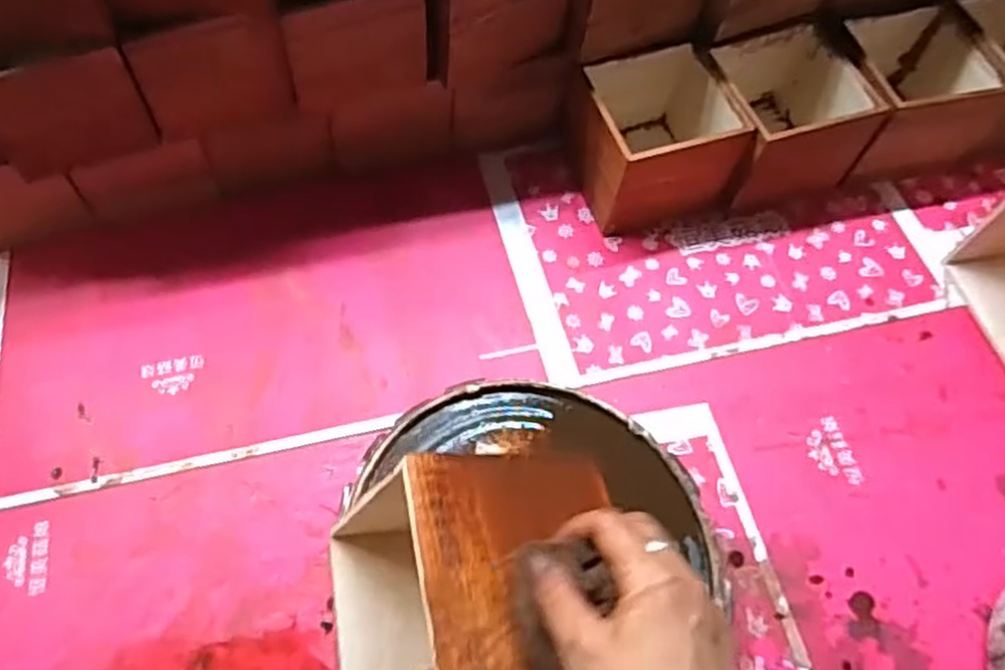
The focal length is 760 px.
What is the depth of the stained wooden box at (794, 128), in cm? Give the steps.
Edge pixels: (813, 26), (732, 208)
Actual size ≈ 20.4 cm
Size in pixels = √((813 - 732)² + (208 - 26)²) = 199 px
Depth = focal length · actual size / size in pixels = 760 · 20.4 / 199 = 77.9 cm
